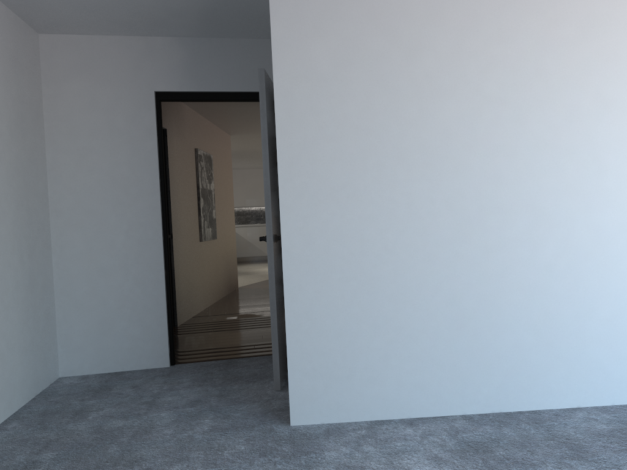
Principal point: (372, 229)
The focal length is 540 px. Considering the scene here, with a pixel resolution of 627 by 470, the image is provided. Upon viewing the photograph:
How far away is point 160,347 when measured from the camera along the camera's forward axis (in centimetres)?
409

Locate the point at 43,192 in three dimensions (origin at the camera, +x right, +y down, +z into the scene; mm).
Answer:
(-2339, -265, 3830)

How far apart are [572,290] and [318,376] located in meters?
1.42

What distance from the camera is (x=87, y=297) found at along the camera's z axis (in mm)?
3980

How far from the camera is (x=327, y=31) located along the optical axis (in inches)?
110

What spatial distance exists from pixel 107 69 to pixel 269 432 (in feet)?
9.57

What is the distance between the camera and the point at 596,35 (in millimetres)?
2858

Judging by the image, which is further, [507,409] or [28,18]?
[28,18]

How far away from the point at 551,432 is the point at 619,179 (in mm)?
1358

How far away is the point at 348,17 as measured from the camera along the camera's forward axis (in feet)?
9.15

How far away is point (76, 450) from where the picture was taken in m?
2.63

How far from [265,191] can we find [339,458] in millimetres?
1668

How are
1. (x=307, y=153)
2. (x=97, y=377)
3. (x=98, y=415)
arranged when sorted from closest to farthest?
(x=307, y=153) → (x=98, y=415) → (x=97, y=377)

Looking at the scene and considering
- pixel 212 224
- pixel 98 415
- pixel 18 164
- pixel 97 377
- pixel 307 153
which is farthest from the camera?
pixel 212 224

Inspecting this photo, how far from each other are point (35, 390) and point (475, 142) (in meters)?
3.21

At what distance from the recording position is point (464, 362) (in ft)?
9.38

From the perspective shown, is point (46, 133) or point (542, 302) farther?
point (46, 133)

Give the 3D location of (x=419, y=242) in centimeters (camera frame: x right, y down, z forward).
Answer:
(24, 7, 283)

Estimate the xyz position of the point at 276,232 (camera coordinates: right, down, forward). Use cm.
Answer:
(-63, 2, 355)

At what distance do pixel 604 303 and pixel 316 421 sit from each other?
166cm

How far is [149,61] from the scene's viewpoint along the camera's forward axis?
4.04m

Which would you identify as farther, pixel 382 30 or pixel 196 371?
pixel 196 371

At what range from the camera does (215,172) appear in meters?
7.68
